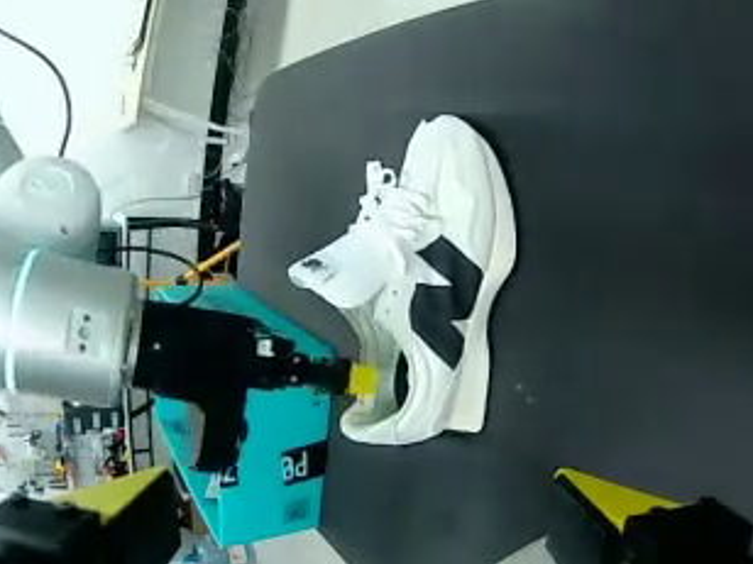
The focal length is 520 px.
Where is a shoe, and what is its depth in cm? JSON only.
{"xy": [419, 274], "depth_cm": 39.9}
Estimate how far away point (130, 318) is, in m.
0.298
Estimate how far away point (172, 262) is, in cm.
329.9
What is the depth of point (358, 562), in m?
0.637
